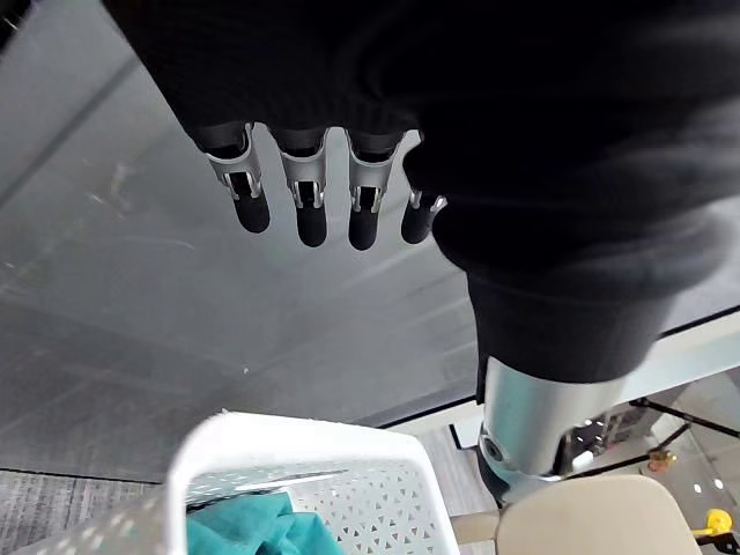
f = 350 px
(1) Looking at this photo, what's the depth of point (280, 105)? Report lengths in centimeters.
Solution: Approximately 7.5 cm.
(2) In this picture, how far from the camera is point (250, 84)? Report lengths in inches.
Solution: About 2.8 in from the camera.
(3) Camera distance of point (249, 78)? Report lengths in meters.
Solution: I'd say 0.068 m.
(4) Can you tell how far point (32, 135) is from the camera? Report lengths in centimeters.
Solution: The camera is 14.4 cm from point (32, 135).
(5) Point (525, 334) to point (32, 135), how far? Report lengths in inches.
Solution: Just about 8.1 in.
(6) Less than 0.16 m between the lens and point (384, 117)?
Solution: yep
